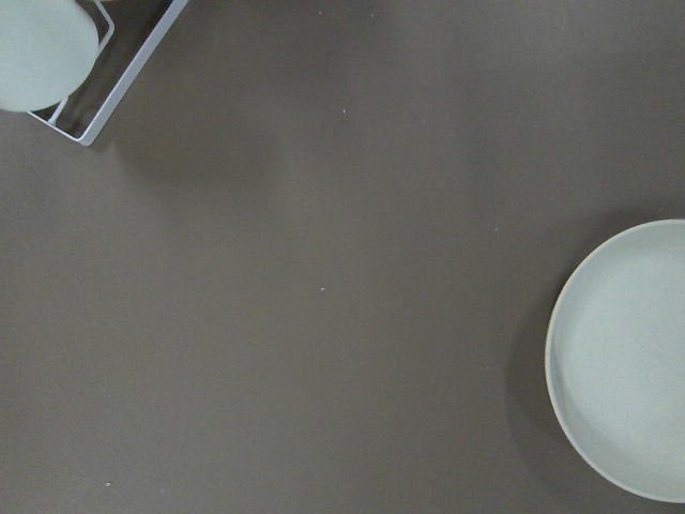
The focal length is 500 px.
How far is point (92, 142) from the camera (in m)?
0.346
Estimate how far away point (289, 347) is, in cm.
35.1
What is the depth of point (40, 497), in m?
0.340
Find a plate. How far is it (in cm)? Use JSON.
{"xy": [630, 359], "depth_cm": 36.1}
